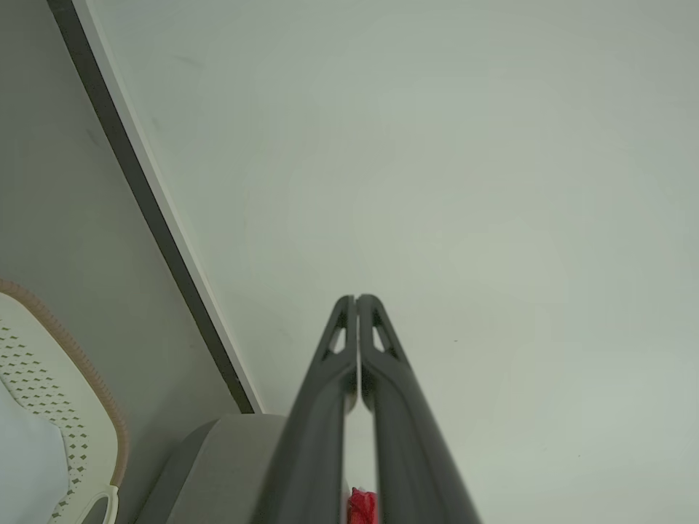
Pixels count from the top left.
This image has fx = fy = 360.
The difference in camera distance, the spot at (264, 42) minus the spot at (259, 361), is -34.9 cm.
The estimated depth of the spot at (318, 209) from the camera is 68.1 cm.
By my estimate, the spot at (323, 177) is 65.0 cm from the camera.
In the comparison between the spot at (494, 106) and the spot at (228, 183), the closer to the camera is the spot at (494, 106).
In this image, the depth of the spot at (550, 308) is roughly 74.8 cm.
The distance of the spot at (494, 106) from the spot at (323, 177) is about 30.3 cm.
